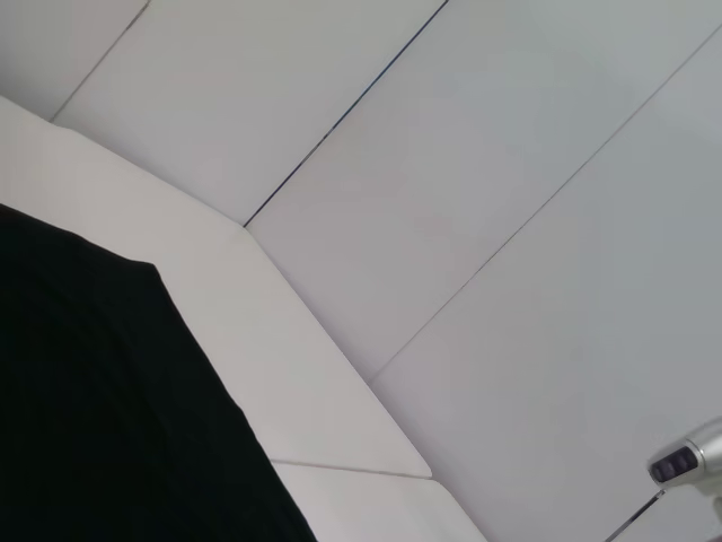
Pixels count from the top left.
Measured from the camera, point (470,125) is 101.6 centimetres away.
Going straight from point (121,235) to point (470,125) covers 53.0 centimetres.
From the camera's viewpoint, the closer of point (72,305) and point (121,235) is point (72,305).
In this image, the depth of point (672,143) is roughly 86.1 centimetres.
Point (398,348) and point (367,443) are 20.6 centimetres apart.
